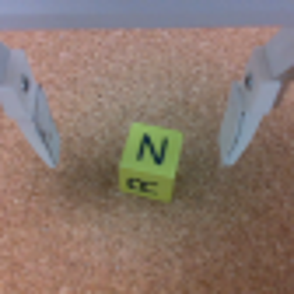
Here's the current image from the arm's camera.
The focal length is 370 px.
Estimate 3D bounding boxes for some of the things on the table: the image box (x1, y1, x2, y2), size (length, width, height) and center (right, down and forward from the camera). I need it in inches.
1. yellow letter cube: [119, 122, 182, 203], [1.4, 1.4, 1.4], [0.1, 0.5, 9.5] in

